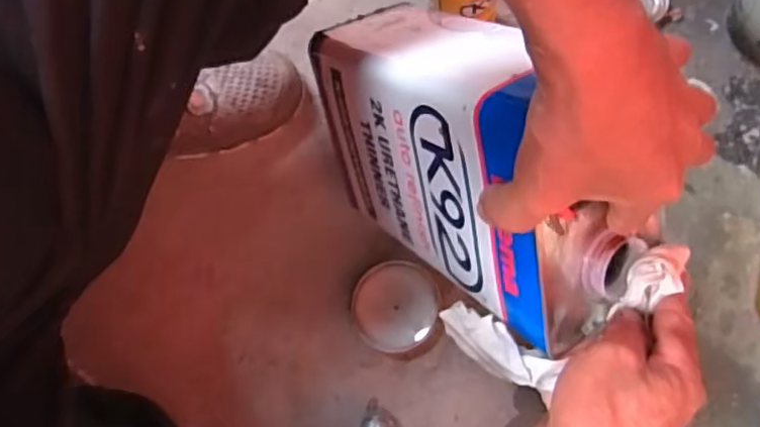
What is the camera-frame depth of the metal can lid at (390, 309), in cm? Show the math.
Opposite edges: (395, 260), (395, 357)
Actual size parallel to the image plane ≈ 8.8 cm
Apparent size = 357 - 260 = 97 px
Focal length ≈ 640 px
Depth = focal length × actual size / apparent size = 640 × 8.8 / 97 = 58.1 cm
